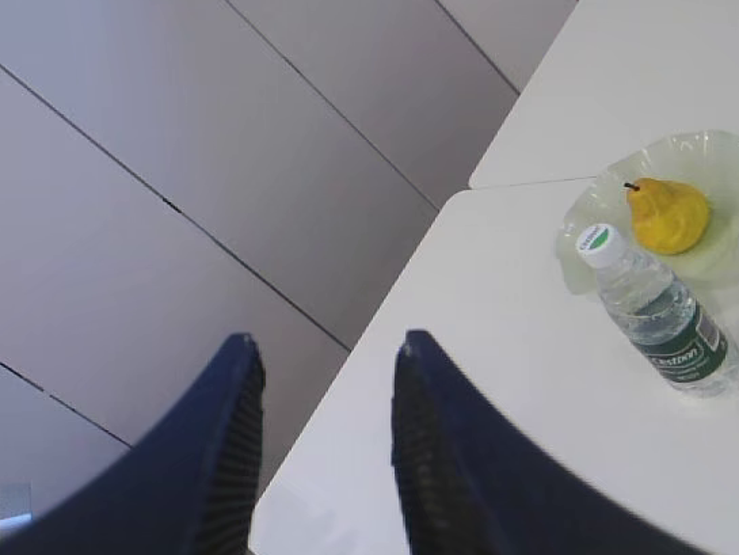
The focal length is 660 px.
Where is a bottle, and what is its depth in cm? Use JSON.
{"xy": [652, 305], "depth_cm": 50.5}
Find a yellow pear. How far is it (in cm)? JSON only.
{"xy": [670, 211], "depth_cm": 64.5}
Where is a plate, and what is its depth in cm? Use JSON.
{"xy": [719, 162], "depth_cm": 67.7}
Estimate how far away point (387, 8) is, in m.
1.64
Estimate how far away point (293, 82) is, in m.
1.50
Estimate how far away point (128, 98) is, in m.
1.32
